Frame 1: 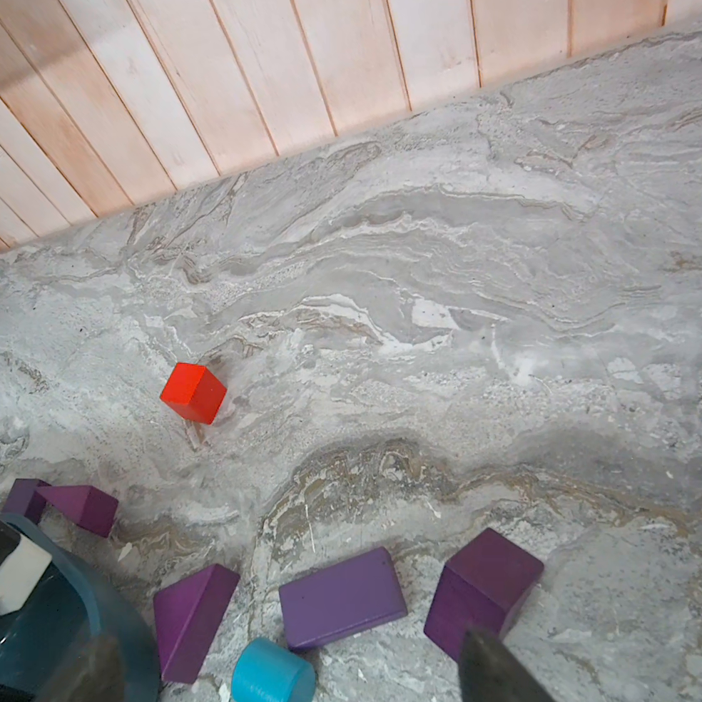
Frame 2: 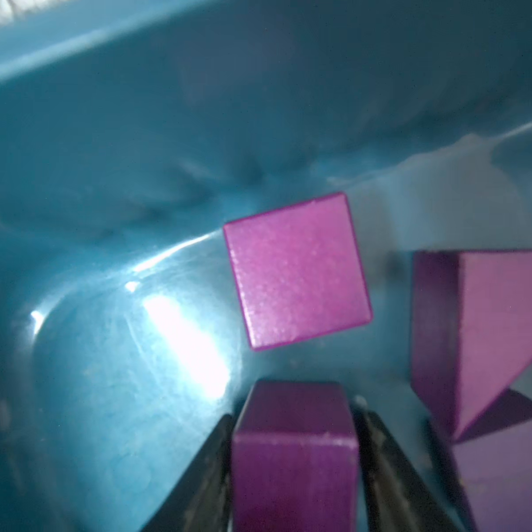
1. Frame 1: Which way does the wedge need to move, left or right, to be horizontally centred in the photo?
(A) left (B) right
(B) right
